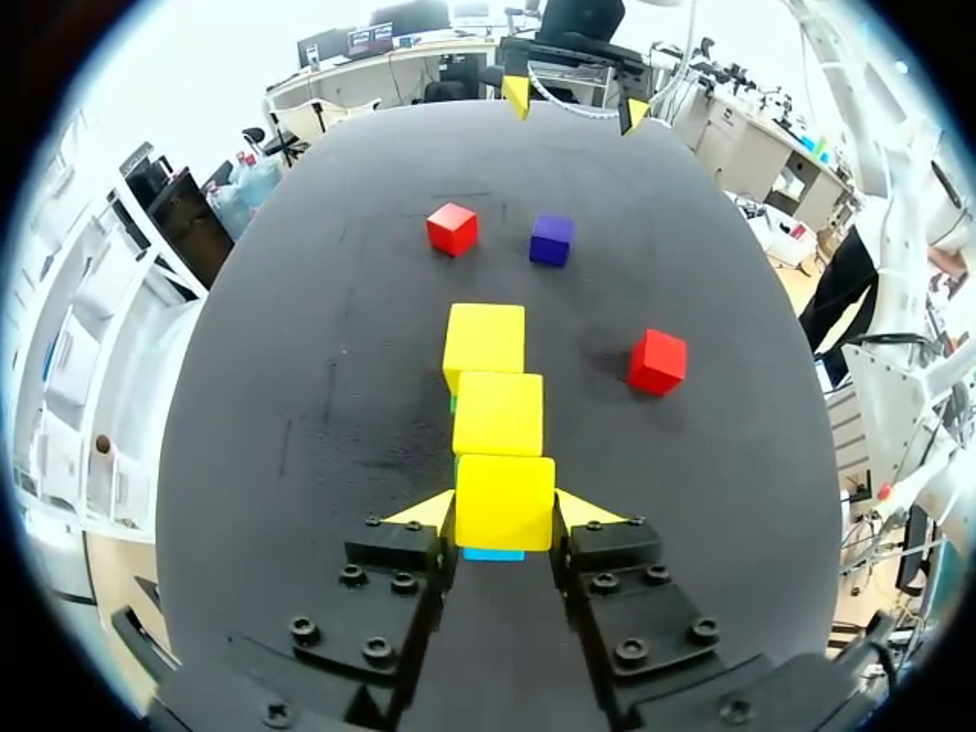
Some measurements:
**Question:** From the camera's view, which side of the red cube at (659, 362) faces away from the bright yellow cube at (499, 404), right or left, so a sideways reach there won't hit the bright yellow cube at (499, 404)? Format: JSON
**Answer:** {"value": "right"}

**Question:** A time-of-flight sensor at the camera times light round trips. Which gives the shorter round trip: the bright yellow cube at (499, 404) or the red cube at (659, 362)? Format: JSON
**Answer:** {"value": "the bright yellow cube"}

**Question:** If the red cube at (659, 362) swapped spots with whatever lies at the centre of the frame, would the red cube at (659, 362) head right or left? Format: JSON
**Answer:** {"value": "left"}

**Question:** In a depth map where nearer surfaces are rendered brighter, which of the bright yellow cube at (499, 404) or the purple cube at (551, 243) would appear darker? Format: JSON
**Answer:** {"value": "the purple cube"}

